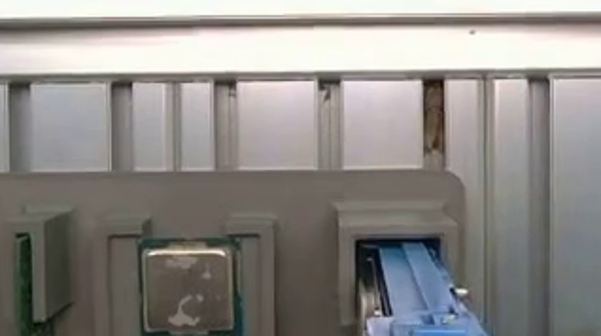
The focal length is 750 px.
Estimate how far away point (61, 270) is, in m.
0.27
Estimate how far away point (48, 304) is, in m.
0.26
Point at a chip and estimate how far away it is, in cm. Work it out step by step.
Position in the image: (188, 291)
Edges: (140, 292), (238, 288)
Apparent size = sqrt((238 - 140)^2 + (292 - 288)^2) = 98 px
True size: about 3.5 cm
Depth = focal length * true size / apparent size = 750 * 3.5 / 98 = 26.8 cm
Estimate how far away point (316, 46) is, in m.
0.29
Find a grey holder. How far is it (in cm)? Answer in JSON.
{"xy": [53, 267], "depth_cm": 26.3}
